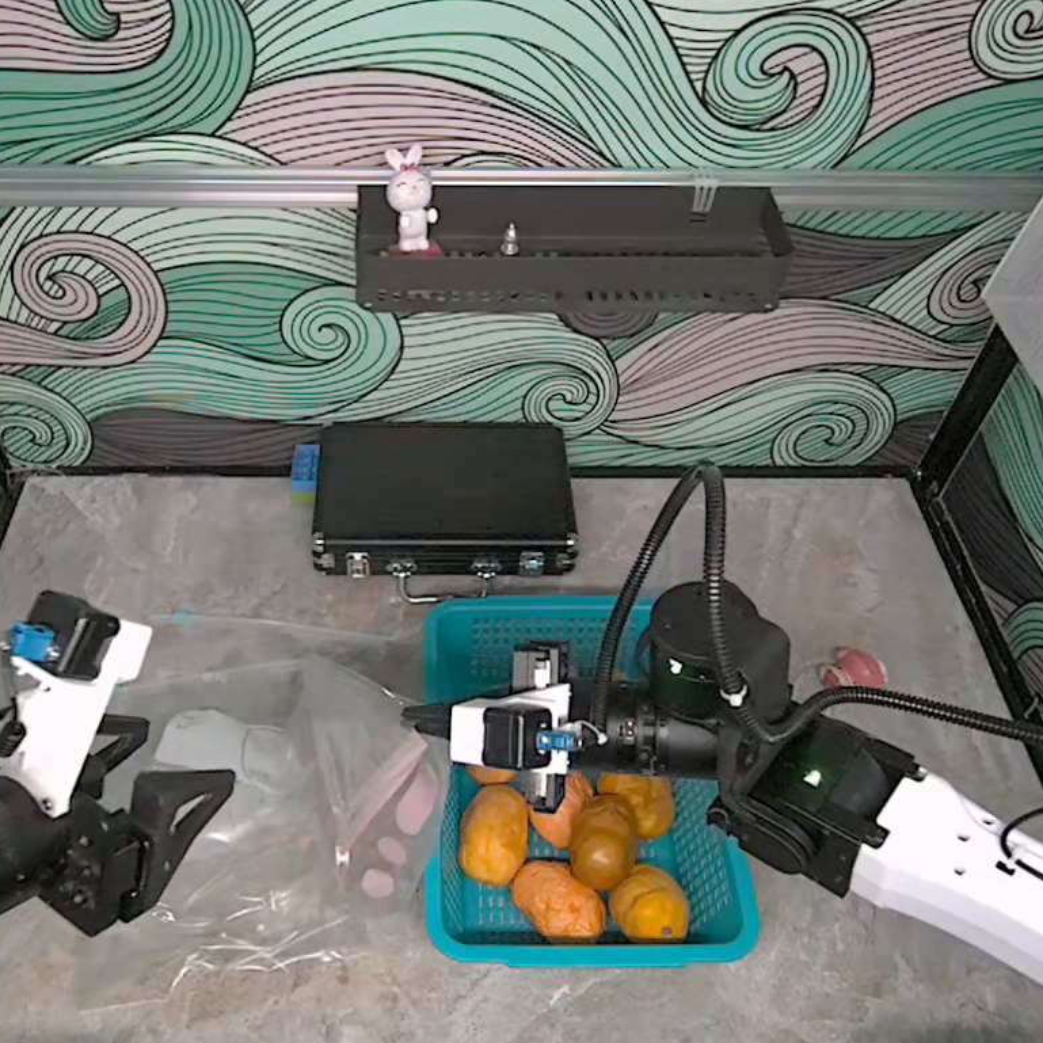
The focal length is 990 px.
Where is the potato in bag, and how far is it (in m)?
(602, 844), 0.836 m
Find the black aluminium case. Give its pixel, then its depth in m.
(373, 480), 1.166 m
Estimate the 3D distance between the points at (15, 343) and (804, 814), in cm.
99.3
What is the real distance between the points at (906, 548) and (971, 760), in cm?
28.6
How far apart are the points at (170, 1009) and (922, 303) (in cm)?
105.1
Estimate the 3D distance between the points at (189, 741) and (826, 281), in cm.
83.1
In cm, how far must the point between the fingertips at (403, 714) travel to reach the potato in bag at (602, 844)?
30.1
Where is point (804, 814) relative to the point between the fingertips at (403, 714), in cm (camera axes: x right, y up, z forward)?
20.9, -3.2, -12.1
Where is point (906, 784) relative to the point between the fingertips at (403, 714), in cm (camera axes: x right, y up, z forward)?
26.5, -1.8, -11.5
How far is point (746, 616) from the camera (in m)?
0.52
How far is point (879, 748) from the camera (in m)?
0.53
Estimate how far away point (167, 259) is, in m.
1.06
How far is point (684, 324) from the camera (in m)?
1.12
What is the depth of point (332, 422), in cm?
120.9
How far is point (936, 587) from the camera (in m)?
1.13
